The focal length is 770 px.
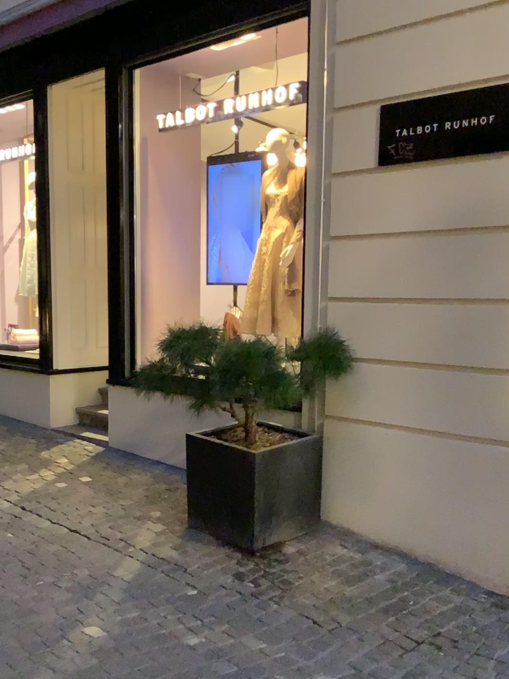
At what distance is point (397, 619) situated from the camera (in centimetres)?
361

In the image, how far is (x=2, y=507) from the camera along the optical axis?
4.82 m

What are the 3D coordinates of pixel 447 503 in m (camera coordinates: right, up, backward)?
(1.08, -0.92, -4.28)

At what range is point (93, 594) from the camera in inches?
143

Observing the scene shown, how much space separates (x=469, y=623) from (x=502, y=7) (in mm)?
3063

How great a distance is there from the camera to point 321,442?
4.82m

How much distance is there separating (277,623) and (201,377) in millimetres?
1360

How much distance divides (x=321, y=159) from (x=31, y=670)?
330 centimetres

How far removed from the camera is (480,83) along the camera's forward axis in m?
4.09

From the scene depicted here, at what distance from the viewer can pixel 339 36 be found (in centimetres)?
470

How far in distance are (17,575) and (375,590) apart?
71.3 inches

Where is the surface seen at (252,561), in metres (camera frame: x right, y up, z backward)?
(-0.01, -1.23, -4.20)

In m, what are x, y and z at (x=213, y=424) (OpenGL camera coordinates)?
(-0.25, -0.52, -4.64)

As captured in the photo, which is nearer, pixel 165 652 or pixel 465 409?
pixel 165 652

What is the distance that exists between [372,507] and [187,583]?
4.34 feet

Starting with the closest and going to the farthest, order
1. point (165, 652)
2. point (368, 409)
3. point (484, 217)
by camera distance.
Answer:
point (165, 652) → point (484, 217) → point (368, 409)

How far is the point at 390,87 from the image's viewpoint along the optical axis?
14.6 ft

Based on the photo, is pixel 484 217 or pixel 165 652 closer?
pixel 165 652

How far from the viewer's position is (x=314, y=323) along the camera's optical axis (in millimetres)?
4787

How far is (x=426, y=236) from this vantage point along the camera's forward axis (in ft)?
14.2

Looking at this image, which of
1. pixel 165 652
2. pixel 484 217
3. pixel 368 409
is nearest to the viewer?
pixel 165 652

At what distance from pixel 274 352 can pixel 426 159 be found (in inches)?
54.6
